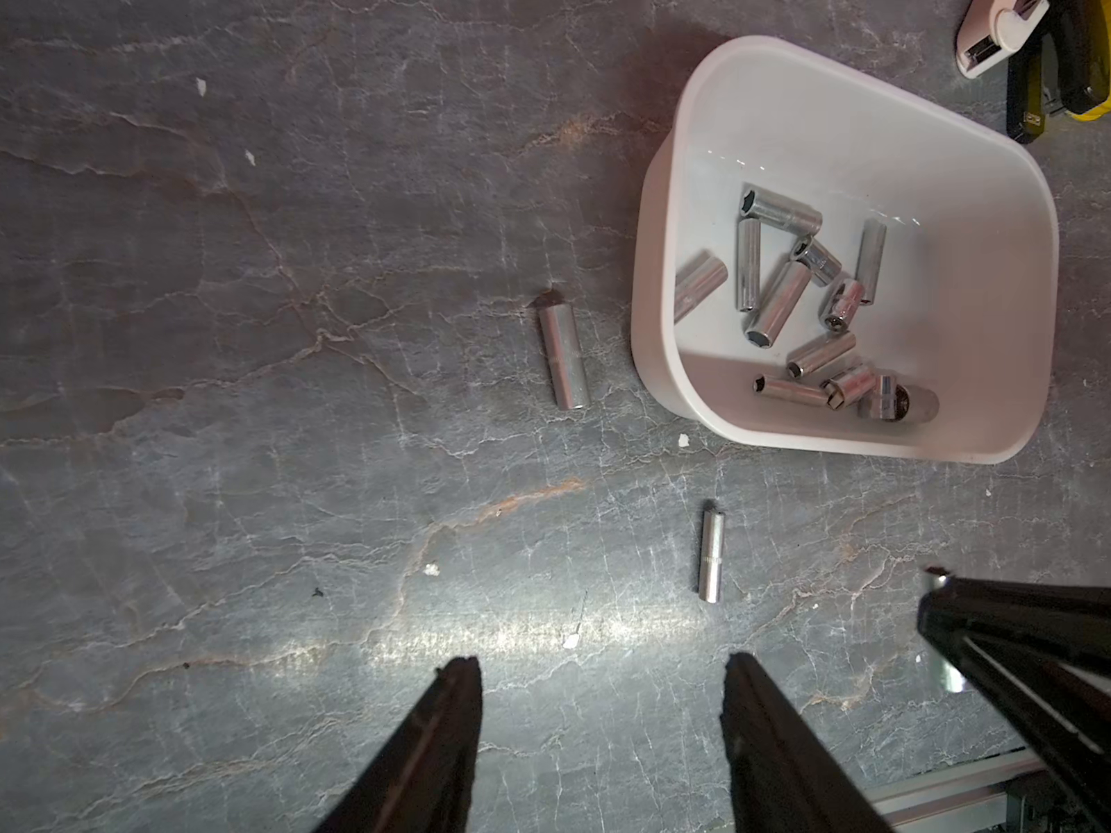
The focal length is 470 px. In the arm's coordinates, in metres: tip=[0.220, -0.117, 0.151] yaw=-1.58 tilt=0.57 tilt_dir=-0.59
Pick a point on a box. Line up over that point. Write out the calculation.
Box: at (967, 292)
Where the gripper would land: (504, 523)
Gap right in the picture ≈ 0.296 m
Gap up in the picture ≈ 0.123 m
Picture right, in the arm's axes = (cos(yaw), sin(yaw)) = (cos(-1.58), sin(-1.58)) = (-0.009, -1.000)
Picture up, in the arm's axes = (-sin(yaw), cos(yaw)) = (1.000, -0.009)
Move = gap right × picture right + gap up × picture up = 0.296 × (-0.009, -1.000) + 0.123 × (1.000, -0.009) = (0.120, -0.297) m
New position = tip + move = (0.220, -0.117) + (0.120, -0.297) = (0.340, -0.414) m
Distance to move = √(0.120² + (-0.297)²) = 0.320 m
Lined up already (within 0.02 m)? 0.320 ≥ 0.02, so no
